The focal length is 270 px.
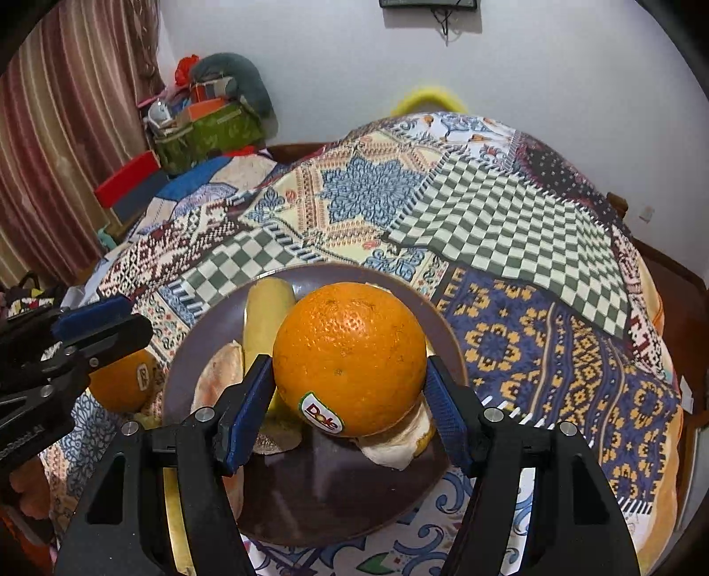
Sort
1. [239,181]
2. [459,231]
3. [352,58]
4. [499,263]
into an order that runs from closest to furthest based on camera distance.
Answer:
[499,263], [459,231], [239,181], [352,58]

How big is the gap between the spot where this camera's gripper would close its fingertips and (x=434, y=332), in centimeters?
6.1

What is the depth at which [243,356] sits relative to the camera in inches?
5.64

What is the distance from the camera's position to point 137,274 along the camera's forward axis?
27.0cm

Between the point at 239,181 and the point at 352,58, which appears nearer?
the point at 239,181

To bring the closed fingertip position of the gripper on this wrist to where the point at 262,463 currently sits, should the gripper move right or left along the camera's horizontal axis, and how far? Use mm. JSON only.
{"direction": "left", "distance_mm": 49}

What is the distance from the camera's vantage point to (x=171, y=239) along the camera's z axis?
0.27 m

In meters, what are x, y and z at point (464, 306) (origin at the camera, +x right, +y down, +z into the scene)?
(0.089, 0.010, 0.193)

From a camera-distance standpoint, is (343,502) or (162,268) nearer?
(343,502)

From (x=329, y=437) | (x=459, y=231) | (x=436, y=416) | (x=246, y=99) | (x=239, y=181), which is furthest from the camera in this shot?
(x=246, y=99)

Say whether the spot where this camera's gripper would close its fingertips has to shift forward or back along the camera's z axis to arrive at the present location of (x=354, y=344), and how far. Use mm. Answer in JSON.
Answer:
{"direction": "back", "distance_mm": 33}

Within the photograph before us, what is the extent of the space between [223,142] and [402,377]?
1523mm

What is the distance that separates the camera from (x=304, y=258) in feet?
0.82

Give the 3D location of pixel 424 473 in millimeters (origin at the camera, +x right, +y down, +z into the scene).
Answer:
(38, 87, 109)

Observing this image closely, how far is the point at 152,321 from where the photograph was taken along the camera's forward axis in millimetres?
196

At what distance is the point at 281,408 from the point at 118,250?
2.803 ft

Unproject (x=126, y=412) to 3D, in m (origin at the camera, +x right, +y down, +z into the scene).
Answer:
(-0.162, 0.088, 0.139)

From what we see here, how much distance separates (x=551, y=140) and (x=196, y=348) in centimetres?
138.8

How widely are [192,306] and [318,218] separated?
15.4cm

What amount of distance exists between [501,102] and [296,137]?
110.7 centimetres

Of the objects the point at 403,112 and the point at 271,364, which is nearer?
the point at 271,364

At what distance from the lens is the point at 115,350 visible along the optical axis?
91 millimetres

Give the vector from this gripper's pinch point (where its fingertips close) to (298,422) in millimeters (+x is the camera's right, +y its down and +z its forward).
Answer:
(-26, 30, 1)

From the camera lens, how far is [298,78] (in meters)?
1.07

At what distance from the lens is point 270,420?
121 millimetres

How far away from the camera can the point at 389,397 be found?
9.6cm

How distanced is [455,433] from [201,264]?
238mm
